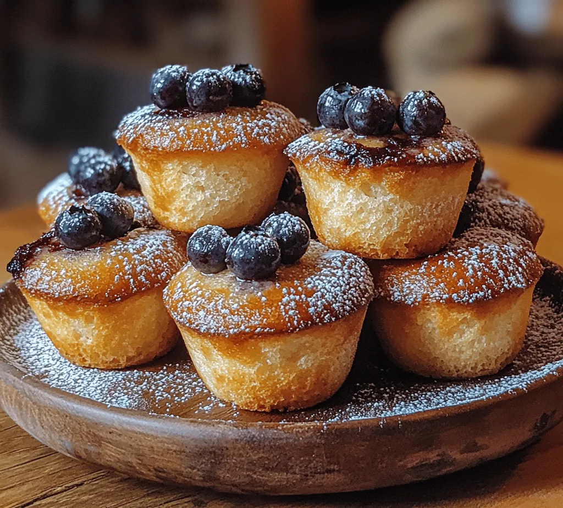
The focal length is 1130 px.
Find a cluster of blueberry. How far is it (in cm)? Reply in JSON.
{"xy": [380, 111], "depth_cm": 31.5}
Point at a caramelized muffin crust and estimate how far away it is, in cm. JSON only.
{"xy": [272, 297], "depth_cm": 30.1}
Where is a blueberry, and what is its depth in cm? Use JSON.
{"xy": [253, 255], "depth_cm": 30.1}
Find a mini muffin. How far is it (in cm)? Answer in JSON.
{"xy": [274, 328], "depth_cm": 29.7}
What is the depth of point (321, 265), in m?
0.315
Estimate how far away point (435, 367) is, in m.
0.321
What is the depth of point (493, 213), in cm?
35.7
